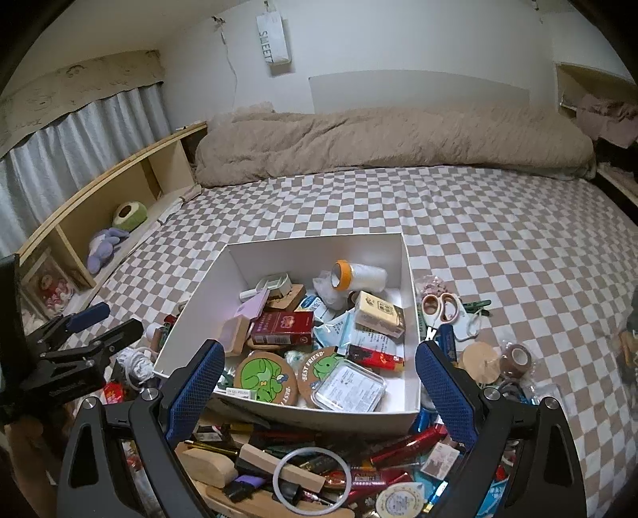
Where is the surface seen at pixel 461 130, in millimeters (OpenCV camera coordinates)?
(524, -536, 696)

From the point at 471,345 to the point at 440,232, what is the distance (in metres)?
0.318

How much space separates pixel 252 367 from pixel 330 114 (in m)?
1.033

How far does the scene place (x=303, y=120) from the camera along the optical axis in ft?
3.029

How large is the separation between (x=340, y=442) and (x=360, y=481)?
2.15 inches

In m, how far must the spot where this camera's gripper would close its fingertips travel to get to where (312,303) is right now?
0.293

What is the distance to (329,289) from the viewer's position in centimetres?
38.0

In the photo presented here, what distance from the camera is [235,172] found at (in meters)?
0.940

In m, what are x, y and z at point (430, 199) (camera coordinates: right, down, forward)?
(0.313, -0.215, 0.639)

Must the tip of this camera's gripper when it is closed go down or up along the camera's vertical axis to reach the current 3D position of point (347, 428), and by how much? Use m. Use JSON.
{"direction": "down", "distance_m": 0.128}

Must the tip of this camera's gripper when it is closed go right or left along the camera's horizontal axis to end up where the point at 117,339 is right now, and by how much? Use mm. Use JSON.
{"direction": "left", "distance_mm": 156}

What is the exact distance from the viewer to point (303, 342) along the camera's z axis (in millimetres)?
335

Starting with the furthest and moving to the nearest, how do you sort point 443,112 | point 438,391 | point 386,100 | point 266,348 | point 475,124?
point 386,100
point 443,112
point 475,124
point 266,348
point 438,391

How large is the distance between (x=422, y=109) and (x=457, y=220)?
0.621 m

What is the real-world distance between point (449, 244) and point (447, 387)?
1.593 ft

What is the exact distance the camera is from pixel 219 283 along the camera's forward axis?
40.1cm

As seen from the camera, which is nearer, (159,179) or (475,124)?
(475,124)

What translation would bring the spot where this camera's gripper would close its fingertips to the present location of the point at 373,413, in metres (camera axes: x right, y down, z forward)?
(0.041, 0.078, 0.046)

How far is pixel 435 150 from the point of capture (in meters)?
0.757

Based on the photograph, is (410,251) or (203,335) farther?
(410,251)

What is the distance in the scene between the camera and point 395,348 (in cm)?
32.7

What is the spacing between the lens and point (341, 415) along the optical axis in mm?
186

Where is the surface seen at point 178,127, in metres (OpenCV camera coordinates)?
(-0.874, -0.897, 1.117)

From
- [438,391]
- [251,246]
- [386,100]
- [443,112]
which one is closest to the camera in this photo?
[438,391]

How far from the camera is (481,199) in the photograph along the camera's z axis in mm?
598

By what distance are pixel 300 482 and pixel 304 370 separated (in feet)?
0.487

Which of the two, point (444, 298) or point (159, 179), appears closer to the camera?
point (444, 298)
